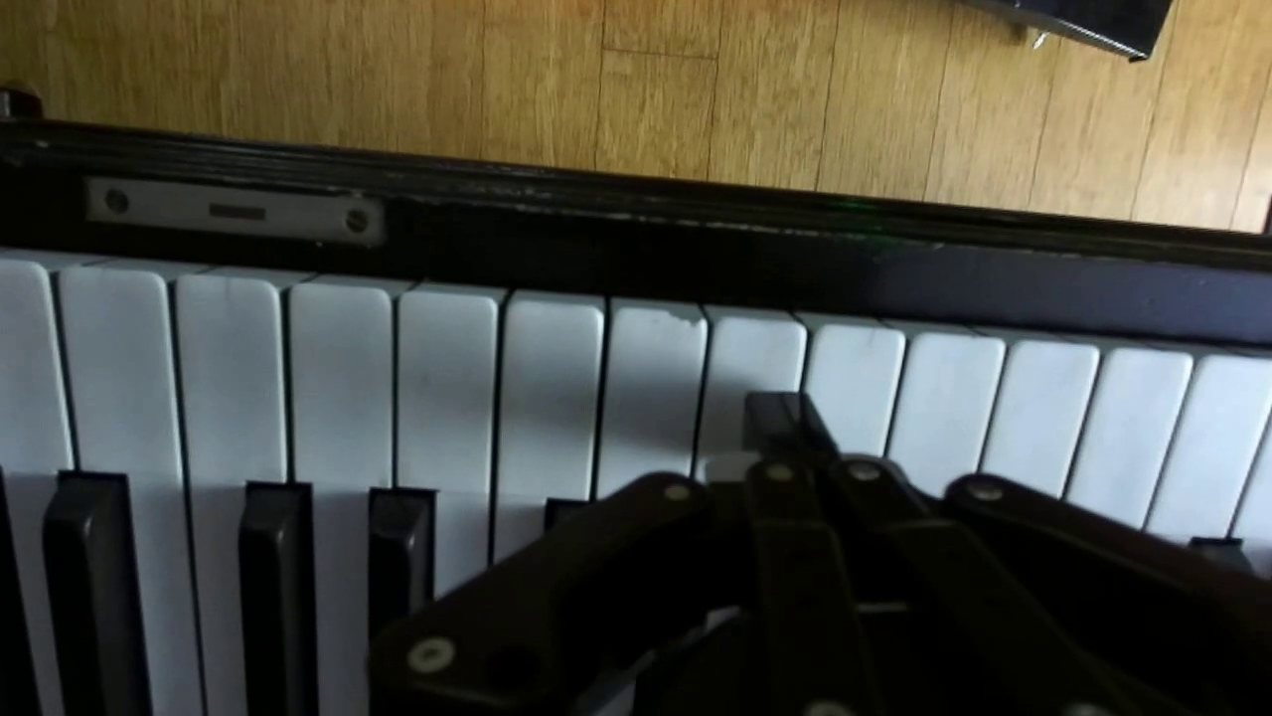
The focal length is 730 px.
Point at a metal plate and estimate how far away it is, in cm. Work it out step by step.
Pixel: (238, 211)
Edges: (87, 197), (383, 223)
Apparent size = sqrt((383 - 87)^2 + (223 - 197)^2) = 297 px
Physical size: about 6.8 cm
Depth = focal length * physical size / apparent size = 730 * 6.8 / 297 = 16.7 cm
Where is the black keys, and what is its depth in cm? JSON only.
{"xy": [279, 588], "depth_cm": 16.4}
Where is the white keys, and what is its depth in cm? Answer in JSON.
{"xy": [344, 389], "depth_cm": 16.3}
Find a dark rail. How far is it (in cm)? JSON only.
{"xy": [616, 244], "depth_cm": 17.7}
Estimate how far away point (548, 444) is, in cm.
16.9
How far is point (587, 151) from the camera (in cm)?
86.1
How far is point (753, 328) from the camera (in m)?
0.17
